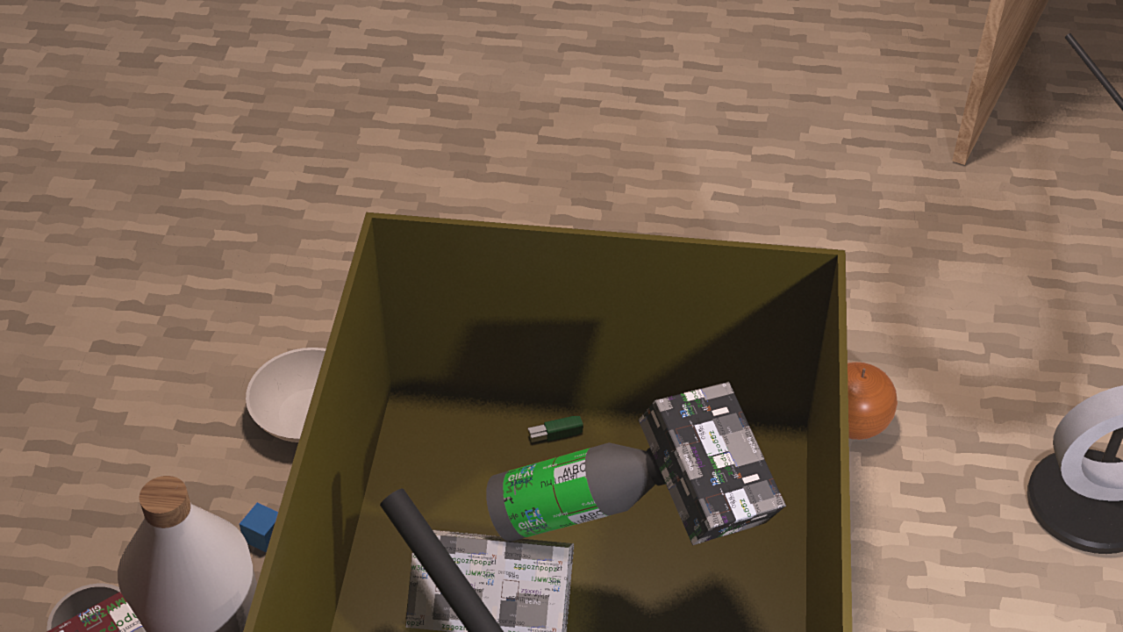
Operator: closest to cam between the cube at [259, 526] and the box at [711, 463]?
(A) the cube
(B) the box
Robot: B
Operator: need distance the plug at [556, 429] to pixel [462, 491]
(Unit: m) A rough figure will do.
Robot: 0.1 metres
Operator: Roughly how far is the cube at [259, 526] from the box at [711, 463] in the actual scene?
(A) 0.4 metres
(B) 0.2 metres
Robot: A
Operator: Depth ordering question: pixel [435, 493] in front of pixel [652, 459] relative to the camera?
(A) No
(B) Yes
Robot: A
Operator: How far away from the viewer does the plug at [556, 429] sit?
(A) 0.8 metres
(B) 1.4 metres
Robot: B
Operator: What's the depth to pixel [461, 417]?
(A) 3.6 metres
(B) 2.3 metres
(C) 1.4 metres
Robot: C
